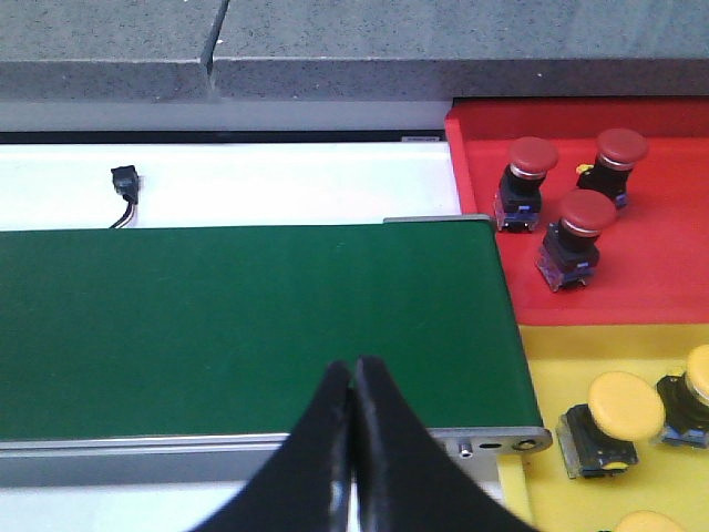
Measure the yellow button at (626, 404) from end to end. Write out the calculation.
Physical size ≈ 3.6 cm
Edge pixels: (626, 372), (626, 440)
Apparent size = 440 - 372 = 68 px
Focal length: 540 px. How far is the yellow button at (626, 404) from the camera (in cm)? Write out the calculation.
Distance = focal length · physical size / apparent size = 540 · 3.6 / 68 = 28.6 cm
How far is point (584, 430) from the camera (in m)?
0.315
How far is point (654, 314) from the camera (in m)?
0.375
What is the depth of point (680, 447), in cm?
34.6
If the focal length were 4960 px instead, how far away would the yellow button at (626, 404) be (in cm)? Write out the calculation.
Distance = focal length · physical size / apparent size = 4960 · 3.6 / 68 = 262.6 cm
